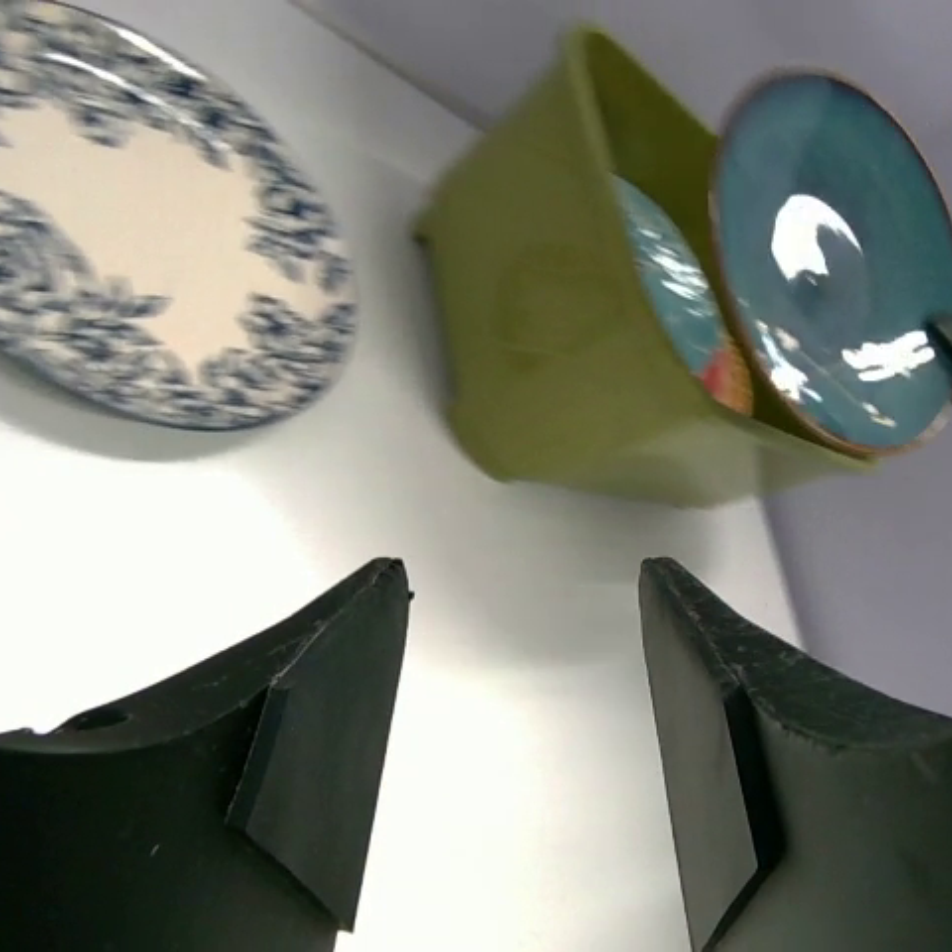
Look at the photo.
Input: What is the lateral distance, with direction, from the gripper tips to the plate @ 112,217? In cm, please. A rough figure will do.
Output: left: 19 cm
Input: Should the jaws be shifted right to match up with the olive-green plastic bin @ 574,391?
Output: yes
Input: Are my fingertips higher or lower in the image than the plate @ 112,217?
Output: lower
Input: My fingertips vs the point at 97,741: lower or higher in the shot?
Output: higher
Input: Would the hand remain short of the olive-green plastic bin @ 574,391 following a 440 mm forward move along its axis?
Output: no
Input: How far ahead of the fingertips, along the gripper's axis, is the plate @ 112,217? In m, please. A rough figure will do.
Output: 0.24 m
